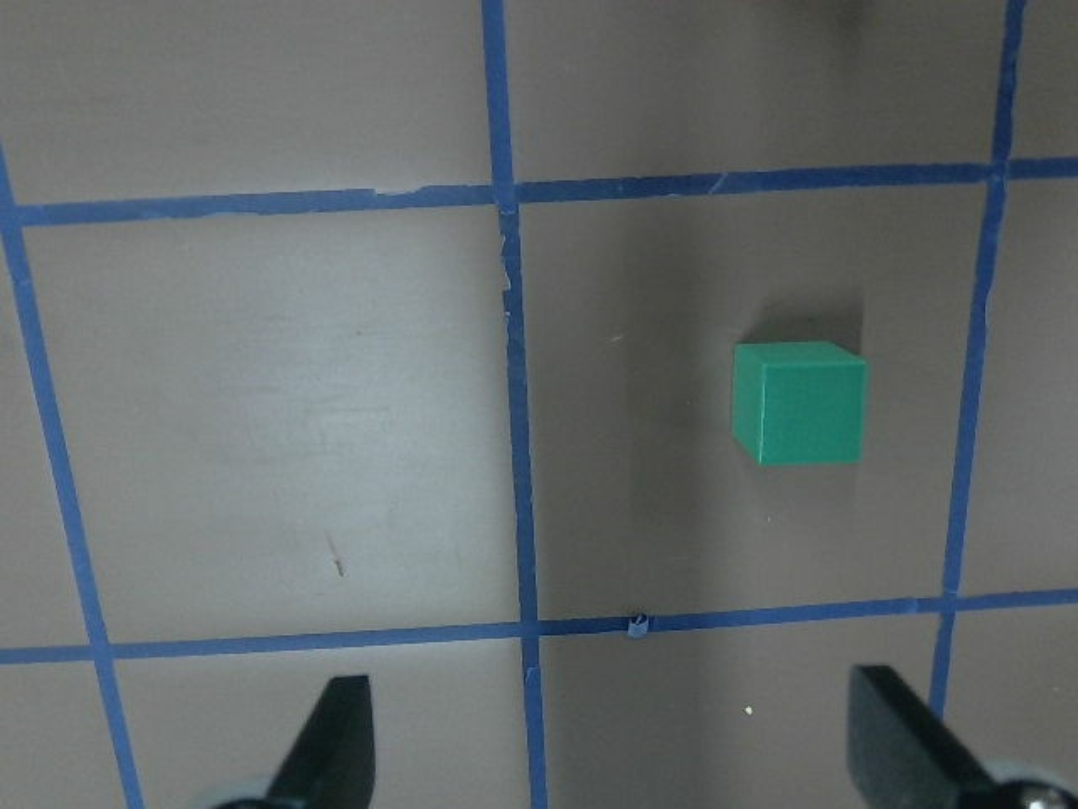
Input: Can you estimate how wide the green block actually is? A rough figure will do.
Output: 0.06 metres
